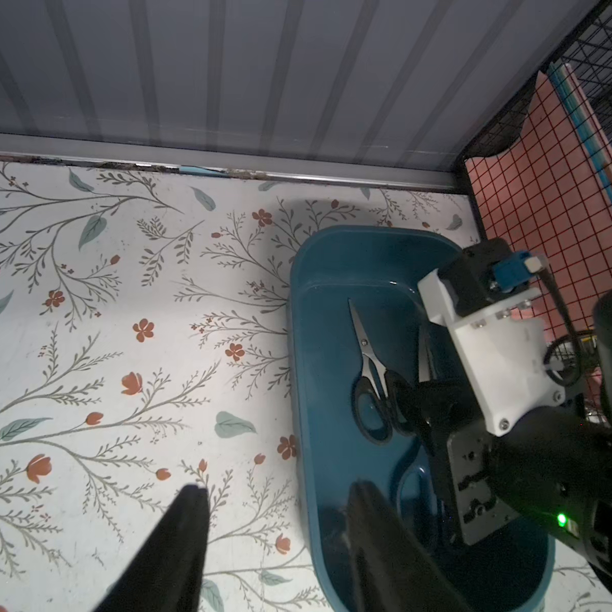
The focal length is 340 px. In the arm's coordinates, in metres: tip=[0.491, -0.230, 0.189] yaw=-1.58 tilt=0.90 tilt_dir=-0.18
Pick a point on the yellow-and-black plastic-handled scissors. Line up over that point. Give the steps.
Yellow-and-black plastic-handled scissors: pixel (371, 387)
Where the gripper would land: (226, 479)
Offset right in the picture ≈ 0.117 m
Offset up in the picture ≈ 0.063 m
Picture right, in the arm's axes = (cos(yaw), sin(yaw)) = (cos(-1.58), sin(-1.58)) = (-0.009, -1.000)
Picture up, in the arm's axes = (-sin(yaw), cos(yaw)) = (1.000, -0.009)
Move = offset right × picture right + offset up × picture up = 0.117 × (-0.009, -1.000) + 0.063 × (1.000, -0.009) = (0.062, -0.118) m
Goal = tip + move = (0.491, -0.230) + (0.062, -0.118) = (0.553, -0.348) m
Distance to move = √(0.062² + (-0.118)²) = 0.133 m
Lined up before the move (within 0.02 m)? 0.133 ≥ 0.02, so no
